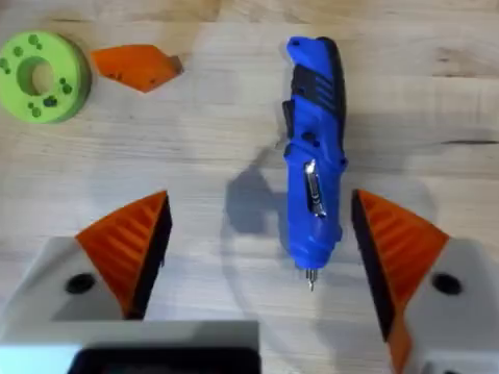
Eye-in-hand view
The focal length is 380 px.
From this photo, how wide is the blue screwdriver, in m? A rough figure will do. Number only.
0.05
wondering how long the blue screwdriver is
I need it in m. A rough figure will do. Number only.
0.20
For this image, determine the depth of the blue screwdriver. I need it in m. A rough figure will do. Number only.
0.32
